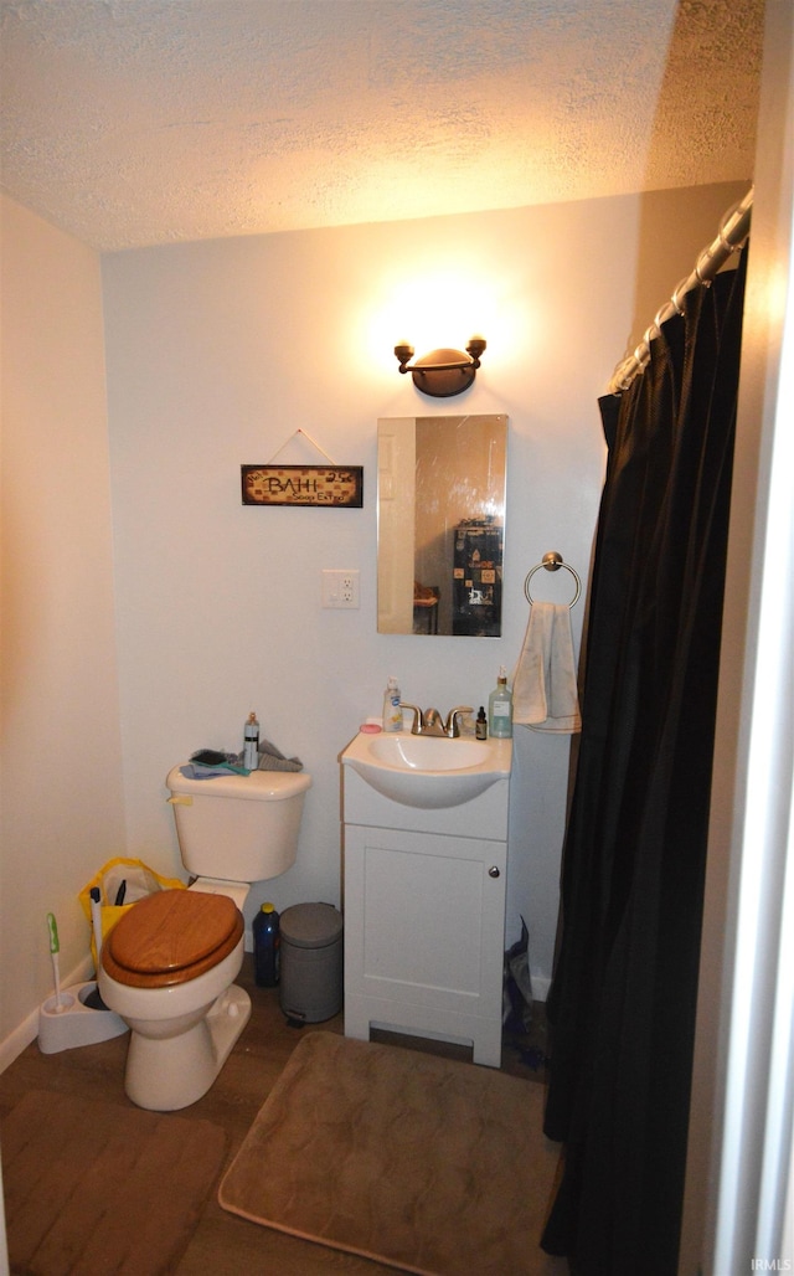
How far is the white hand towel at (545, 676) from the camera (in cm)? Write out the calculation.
Edges: (545, 602), (545, 732)
Physical size ≈ 39.3 cm
Size in pixels = 732 - 602 = 130 px
Focal length ≈ 620 px
Distance from the camera = focal length · physical size / size in pixels = 620 · 39.3 / 130 = 187.4 cm
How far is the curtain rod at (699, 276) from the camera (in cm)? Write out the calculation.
Edges: (753, 202), (614, 395)
Physical size ≈ 34.3 cm
Size in pixels = √((753 - 614)² + (395 - 202)²) = 238 px
Distance from the camera = focal length · physical size / size in pixels = 620 · 34.3 / 238 = 89.4 cm
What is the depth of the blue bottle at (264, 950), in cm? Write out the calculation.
Edges: (266, 902), (266, 989)
Physical size ≈ 30.1 cm
Size in pixels = 989 - 902 = 87 px
Distance from the camera = focal length · physical size / size in pixels = 620 · 30.1 / 87 = 214.5 cm
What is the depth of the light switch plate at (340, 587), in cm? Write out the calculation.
Edges: (340, 569), (340, 609)
Physical size ≈ 13.4 cm
Size in pixels = 609 - 569 = 40 px
Distance from the camera = focal length · physical size / size in pixels = 620 · 13.4 / 40 = 207.7 cm
